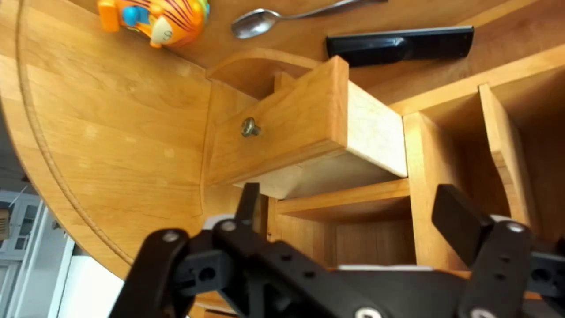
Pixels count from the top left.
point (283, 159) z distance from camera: 11.7 inches
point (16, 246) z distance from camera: 100.9 inches
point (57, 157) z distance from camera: 15.2 inches
